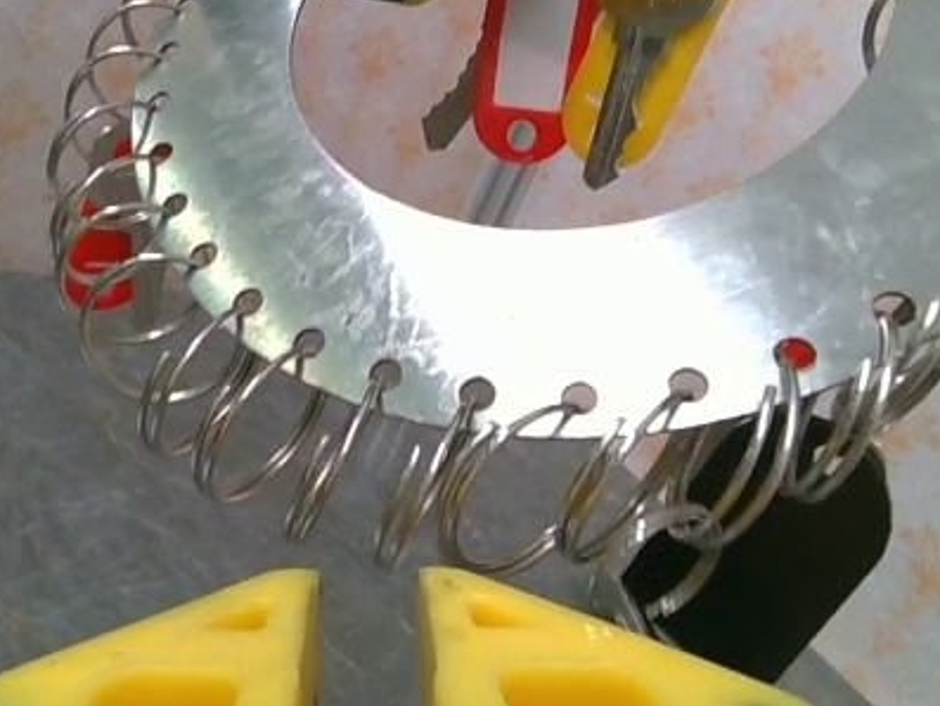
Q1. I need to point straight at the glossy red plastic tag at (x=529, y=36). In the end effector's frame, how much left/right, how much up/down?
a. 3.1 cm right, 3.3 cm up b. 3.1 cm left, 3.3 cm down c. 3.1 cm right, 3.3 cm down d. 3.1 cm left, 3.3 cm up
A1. a

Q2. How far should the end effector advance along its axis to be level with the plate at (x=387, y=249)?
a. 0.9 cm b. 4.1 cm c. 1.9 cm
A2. b

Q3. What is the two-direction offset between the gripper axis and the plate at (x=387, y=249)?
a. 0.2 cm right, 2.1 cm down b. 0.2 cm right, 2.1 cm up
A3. b

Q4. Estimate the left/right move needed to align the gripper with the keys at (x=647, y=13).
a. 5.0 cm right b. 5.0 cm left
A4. a

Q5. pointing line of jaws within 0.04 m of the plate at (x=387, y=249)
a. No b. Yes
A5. b

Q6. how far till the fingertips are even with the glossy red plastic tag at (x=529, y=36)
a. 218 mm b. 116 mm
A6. b

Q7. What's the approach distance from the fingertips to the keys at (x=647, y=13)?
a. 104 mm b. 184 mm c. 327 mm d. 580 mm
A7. a

